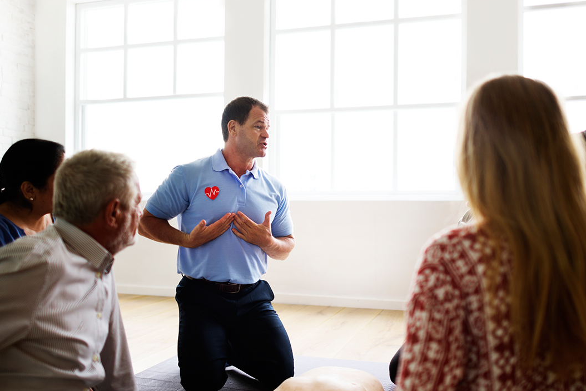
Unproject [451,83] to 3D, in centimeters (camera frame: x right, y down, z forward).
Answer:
(138, -97, 455)

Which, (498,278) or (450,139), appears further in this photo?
(450,139)

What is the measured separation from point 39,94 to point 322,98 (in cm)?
314

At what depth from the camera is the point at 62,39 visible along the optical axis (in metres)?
5.66

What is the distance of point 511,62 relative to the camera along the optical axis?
166 inches

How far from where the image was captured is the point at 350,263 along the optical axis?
182 inches

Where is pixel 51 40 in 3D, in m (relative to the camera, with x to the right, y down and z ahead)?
(-2.59, -1.66, 5.71)

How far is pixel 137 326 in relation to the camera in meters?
3.79

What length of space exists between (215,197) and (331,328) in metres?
1.60

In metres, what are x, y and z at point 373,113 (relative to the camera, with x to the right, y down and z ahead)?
(0.74, -0.74, 4.75)

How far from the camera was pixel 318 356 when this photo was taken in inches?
119

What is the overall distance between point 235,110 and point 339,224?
83.5 inches

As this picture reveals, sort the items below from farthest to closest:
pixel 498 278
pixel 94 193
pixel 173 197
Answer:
1. pixel 173 197
2. pixel 94 193
3. pixel 498 278

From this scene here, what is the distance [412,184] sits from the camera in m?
4.64

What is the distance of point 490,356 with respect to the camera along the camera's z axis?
0.86 m

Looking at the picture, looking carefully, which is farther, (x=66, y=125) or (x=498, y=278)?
(x=66, y=125)

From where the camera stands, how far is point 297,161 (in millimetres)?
4963

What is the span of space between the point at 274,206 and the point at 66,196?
163cm

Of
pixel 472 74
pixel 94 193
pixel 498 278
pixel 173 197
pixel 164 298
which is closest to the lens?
pixel 498 278

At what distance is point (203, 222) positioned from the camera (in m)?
2.53

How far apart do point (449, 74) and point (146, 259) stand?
3376mm

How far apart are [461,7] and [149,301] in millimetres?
3843
